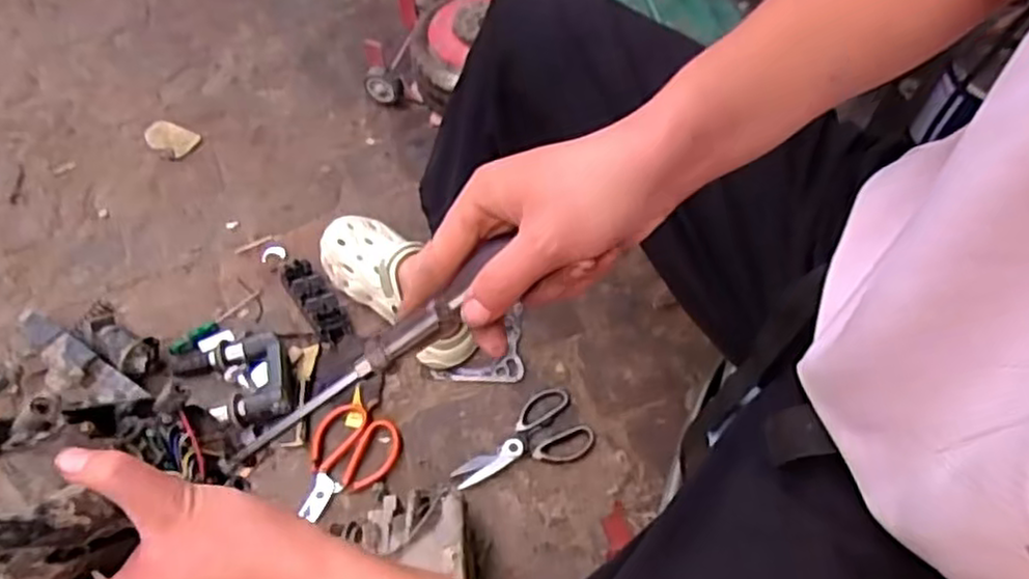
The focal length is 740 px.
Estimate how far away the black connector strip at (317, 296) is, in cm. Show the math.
Edges: (289, 261), (341, 340)
Real span across the line of sight ≈ 12.9 cm
Span in the image = sqrt((341 - 289)^2 + (340 - 261)^2) = 95 px
Distance from the camera = focal length * real span / span in the image = 740 * 12.9 / 95 = 100.5 cm
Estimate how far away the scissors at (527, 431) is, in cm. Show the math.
Edges: (451, 479), (571, 401)
Real span across the line of sight ≈ 17.8 cm
Span in the image = sqrt((571 - 451)^2 + (479 - 401)^2) = 143 px
Distance from the camera = focal length * real span / span in the image = 740 * 17.8 / 143 = 92.1 cm
